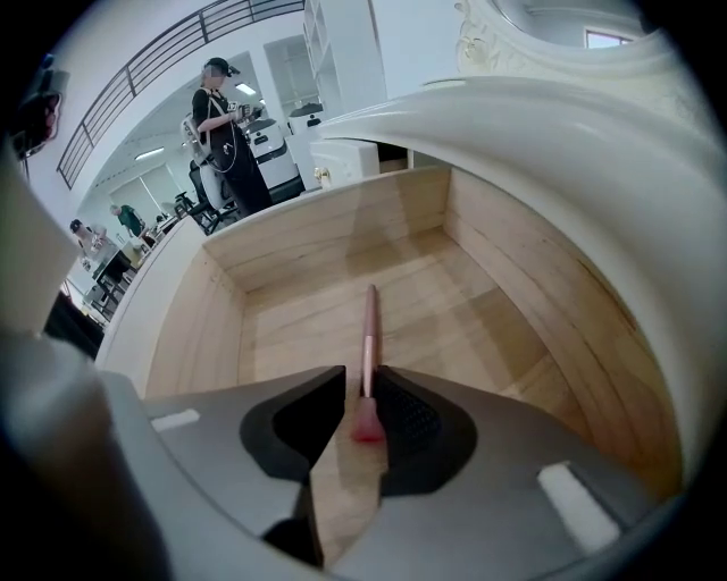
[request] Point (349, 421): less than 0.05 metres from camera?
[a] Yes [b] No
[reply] b
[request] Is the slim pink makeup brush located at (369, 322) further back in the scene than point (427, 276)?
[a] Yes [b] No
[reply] b
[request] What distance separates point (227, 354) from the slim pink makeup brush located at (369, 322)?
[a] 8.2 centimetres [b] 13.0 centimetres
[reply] b
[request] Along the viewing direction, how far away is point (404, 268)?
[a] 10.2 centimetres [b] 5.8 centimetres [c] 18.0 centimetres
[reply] c
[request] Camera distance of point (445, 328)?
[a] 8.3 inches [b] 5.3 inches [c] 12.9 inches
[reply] b
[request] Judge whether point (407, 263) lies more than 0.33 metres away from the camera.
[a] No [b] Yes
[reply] a
